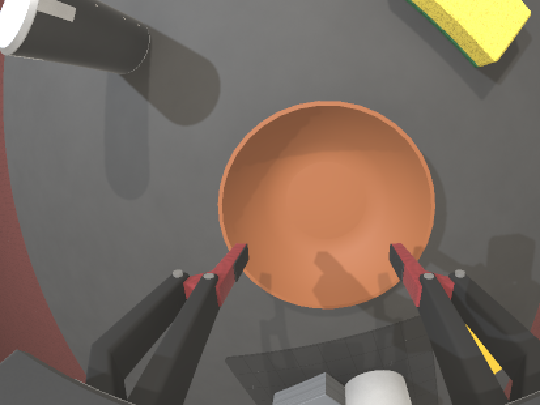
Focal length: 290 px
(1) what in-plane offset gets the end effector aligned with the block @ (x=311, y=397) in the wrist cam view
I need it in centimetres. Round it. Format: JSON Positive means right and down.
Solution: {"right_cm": -1, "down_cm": 20}
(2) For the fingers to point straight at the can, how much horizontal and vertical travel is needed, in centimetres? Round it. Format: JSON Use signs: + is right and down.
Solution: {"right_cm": -15, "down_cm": -14}
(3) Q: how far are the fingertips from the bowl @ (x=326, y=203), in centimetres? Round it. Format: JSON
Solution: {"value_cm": 7}
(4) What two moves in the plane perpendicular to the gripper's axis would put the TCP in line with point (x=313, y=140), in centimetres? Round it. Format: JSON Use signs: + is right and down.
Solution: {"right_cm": 0, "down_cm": -6}
